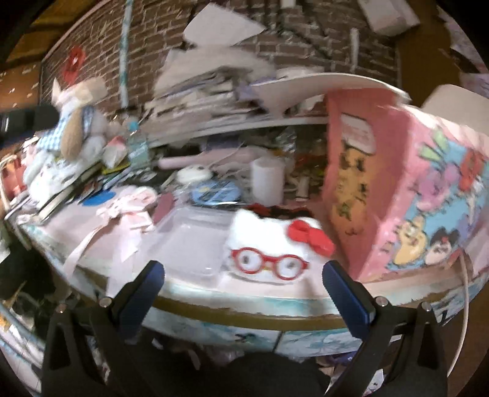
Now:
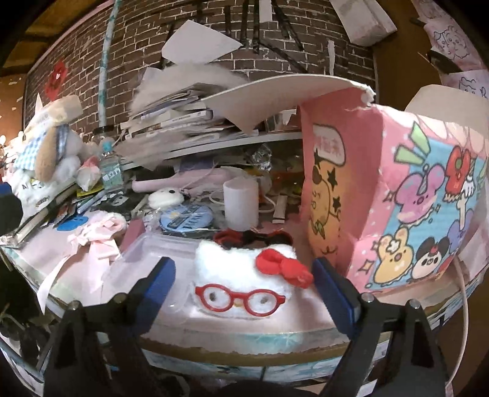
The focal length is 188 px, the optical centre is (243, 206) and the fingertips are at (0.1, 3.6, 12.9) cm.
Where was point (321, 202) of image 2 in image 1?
[349, 187]
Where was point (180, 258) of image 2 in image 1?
[211, 229]
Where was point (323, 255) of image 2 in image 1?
[347, 236]
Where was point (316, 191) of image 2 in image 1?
[343, 176]
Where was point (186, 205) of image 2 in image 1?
[215, 181]
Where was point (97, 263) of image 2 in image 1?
[129, 233]
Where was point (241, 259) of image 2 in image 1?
[274, 227]
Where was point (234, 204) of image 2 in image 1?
[261, 181]
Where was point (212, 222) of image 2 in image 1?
[241, 197]
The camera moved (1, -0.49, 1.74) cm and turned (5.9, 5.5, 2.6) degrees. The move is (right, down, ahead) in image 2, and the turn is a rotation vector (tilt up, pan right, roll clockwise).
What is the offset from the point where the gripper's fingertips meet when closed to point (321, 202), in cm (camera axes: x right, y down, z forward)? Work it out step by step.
Same point in image 1: (349, 187)
Lens distortion: too large to triangulate
Depth by eye: about 13.7 cm
Right of the camera: about 6.0 cm
Down from the camera: about -0.3 cm
From the fingertips = (right, down, depth) - fingertips = (6.0, -0.3, 13.7) - (0.1, 3.6, 12.9) = (5.9, -3.9, 0.8) cm
Between the fingers? no
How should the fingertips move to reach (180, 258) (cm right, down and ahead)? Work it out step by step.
Same point in image 1: (211, 229)
Lens distortion: too large to triangulate
Depth by eye: about 17.1 cm
Right of the camera: about -6.2 cm
Down from the camera: about 5.1 cm
From the fingertips = (right, down, depth) - fingertips = (-6.2, 5.1, 17.1) - (0.1, 3.6, 12.9) = (-6.3, 1.5, 4.2) cm
Between the fingers? no
